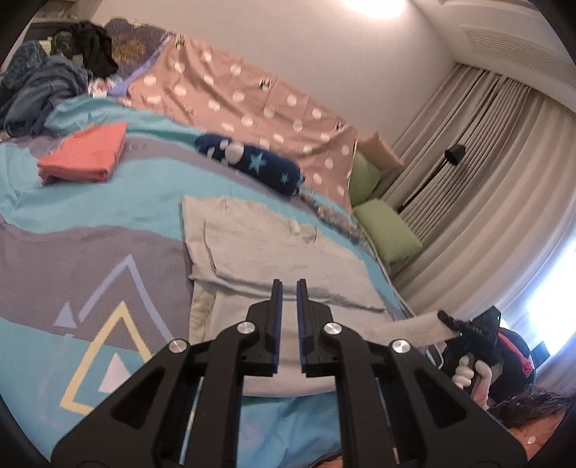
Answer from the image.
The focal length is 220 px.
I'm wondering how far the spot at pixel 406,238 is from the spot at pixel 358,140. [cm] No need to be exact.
about 85 cm
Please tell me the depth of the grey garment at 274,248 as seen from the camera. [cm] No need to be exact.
about 40 cm
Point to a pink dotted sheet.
245,104
